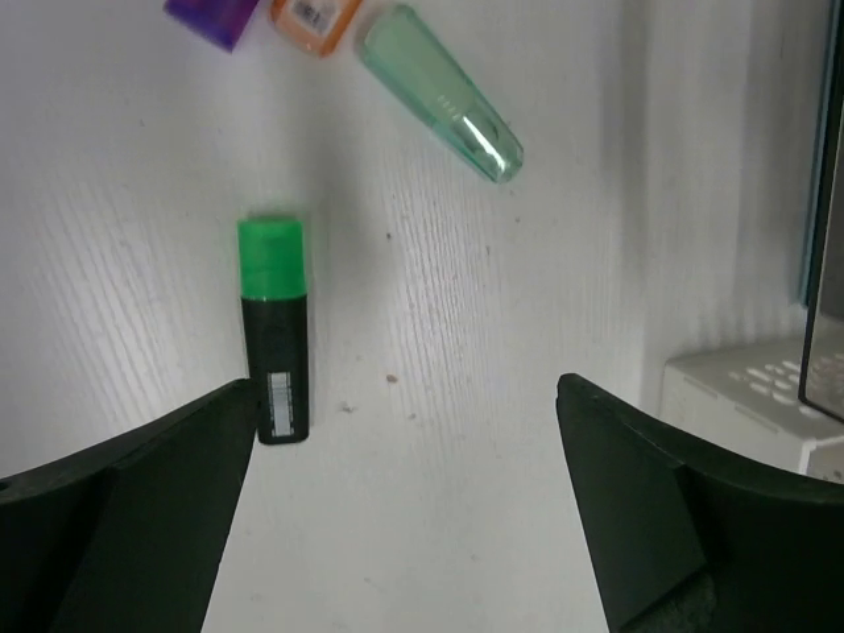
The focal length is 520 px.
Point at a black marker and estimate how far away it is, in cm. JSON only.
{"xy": [273, 286], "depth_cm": 21.6}
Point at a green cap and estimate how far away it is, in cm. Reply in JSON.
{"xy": [271, 240], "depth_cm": 21.2}
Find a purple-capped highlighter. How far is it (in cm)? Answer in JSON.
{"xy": [218, 20], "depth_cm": 18.6}
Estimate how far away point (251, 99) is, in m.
0.207
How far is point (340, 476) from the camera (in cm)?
26.9
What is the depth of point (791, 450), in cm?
22.0
